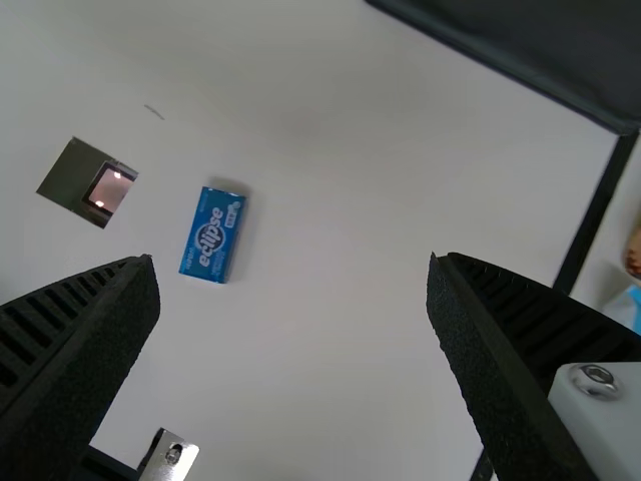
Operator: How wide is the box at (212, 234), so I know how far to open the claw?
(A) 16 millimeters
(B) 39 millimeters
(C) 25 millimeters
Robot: (B) 39 millimeters
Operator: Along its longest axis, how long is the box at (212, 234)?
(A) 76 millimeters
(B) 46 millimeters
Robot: (A) 76 millimeters
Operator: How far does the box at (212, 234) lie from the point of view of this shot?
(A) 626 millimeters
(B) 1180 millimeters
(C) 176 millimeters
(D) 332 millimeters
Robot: (D) 332 millimeters
